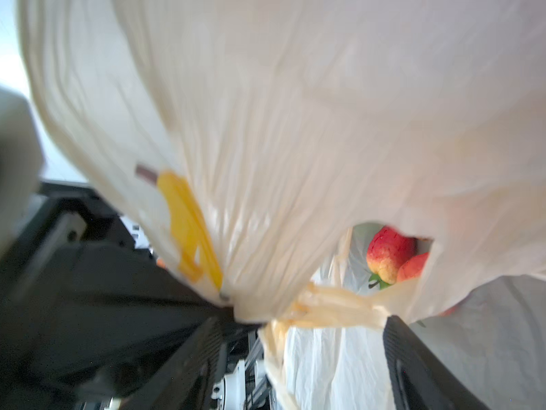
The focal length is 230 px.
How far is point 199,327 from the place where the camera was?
93mm

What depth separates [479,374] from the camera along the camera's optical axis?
18.8 centimetres

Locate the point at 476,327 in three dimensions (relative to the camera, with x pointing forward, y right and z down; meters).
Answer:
(0.194, 0.185, 0.104)

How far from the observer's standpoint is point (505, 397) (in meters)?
0.17

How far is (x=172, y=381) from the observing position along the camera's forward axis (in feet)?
0.23

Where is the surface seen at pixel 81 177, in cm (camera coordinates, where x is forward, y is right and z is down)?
(9.5, -7.3, -1.0)

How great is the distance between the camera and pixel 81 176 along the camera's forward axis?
0.319 ft

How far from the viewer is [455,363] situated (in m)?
0.21

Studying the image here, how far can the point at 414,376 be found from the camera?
73 mm

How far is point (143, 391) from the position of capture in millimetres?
66

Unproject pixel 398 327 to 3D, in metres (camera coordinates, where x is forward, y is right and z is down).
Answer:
(0.086, 0.049, 0.044)

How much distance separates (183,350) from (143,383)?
51 mm

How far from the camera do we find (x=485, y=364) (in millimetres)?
185

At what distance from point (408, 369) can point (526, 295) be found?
6.92 inches

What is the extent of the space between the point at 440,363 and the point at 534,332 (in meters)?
0.18
